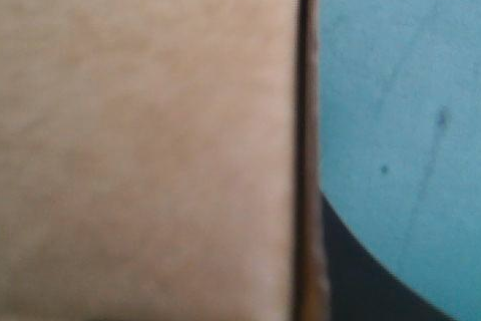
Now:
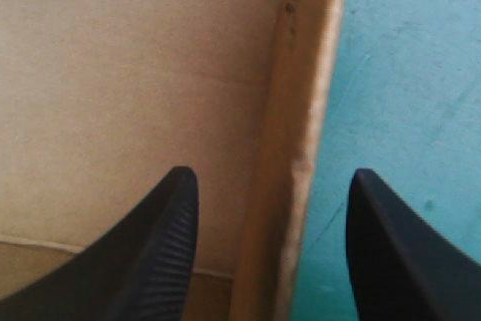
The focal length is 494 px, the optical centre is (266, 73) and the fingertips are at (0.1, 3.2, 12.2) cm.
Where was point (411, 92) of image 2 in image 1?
[353, 74]
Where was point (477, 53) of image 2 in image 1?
[399, 34]
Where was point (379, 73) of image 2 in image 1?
[324, 62]
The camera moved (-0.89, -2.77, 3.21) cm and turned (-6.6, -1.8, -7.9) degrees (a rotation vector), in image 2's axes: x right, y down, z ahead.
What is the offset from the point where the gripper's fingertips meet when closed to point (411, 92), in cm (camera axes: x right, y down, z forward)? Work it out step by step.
In image 1: (353, 74)
Lens distortion: small
Corrected for the turn = (353, 74) rotated by (6.6, 1.8, 7.9) degrees = (373, 30)
Disparity in y = 30 − 92 = -62 px
Pixels from centre = 30 − 73 = -43 px
Depth = (focal length × move down − pixels from centre × move ahead) ÷ disparity = (494 × (-2.77) − (-43) × 3.21) ÷ (-62) = (-1368.38 − (-138.03)) ÷ (-62) = -1230.35 ÷ (-62) = 19.8 cm
Right of the camera = (x − centre x) × depth ÷ focal length = (411 − 266) × 19.8 ÷ 494 = 5.8 cm
Down from the camera = (y − centre y) × depth ÷ focal length = (92 − 73) × 19.8 ÷ 494 = 0.8 cm
From the fingertips = (right, down, depth) − fingertips = (5.8, 0.8, 19.8) − (0.1, 3.2, 12.2) = (5.7, -2.4, 7.6) cm
Would the fingertips close on that exact spot? no
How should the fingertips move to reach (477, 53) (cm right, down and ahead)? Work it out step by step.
In image 1: (399, 34)
Lens distortion: small
Corrected for the turn = (399, 34) rotated by (6.6, 1.8, 7.9) degrees = (426, -4)
Disparity in y = -4 − 53 = -57 px
Pixels from centre = -4 − 73 = -77 px
Depth = (focal length × move down − pixels from centre × move ahead) ÷ disparity = (494 × (-2.77) − (-77) × 3.21) ÷ (-57) = (-1368.38 − (-247.17)) ÷ (-57) = -1121.21 ÷ (-57) = 19.7 cm
Right of the camera = (x − centre x) × depth ÷ focal length = (477 − 266) × 19.7 ÷ 494 = 8.4 cm
Down from the camera = (y − centre y) × depth ÷ focal length = (53 − 73) × 19.7 ÷ 494 = -0.8 cm
From the fingertips = (right, down, depth) − fingertips = (8.4, -0.8, 19.7) − (0.1, 3.2, 12.2) = (8.3, -4.0, 7.5) cm
Would the fingertips close on that exact spot? no
